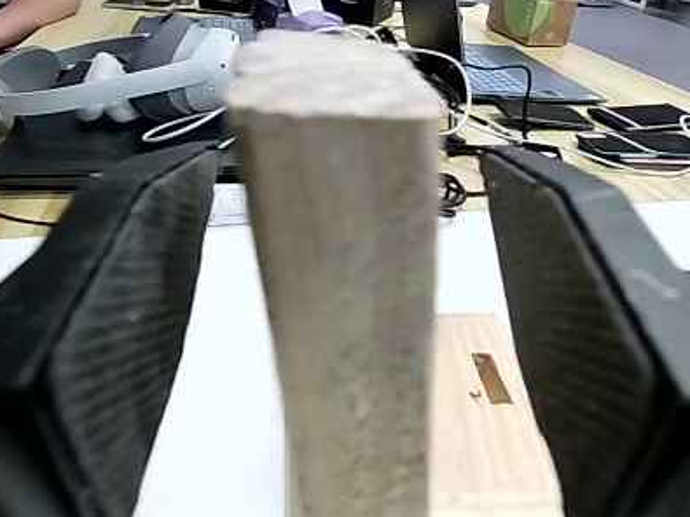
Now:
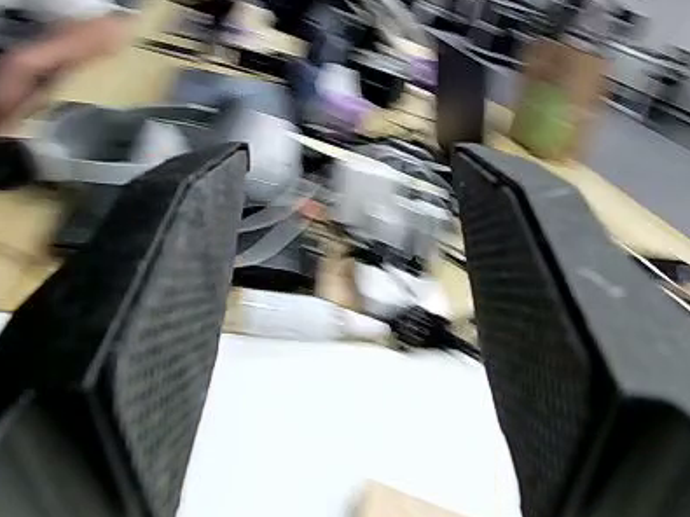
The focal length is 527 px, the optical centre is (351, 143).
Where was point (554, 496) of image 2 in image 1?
on the gripper
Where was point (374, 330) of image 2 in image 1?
hidden
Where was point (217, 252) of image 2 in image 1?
on the gripper
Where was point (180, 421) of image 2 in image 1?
on the gripper
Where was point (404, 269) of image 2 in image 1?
hidden
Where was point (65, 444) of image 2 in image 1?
on the gripper
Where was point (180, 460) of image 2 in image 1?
on the gripper
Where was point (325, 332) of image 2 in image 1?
hidden
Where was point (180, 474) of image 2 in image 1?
on the gripper
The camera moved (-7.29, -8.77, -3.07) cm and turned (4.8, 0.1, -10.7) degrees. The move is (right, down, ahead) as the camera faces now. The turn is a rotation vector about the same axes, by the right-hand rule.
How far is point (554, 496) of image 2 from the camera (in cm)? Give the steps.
Match in image 1: it moves with the camera, so can't triangulate
Estimated depth ~ 6.1 cm
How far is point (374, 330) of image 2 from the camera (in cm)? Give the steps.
Match in image 1: hidden, so can't triangulate
Estimated depth ~ 53.1 cm
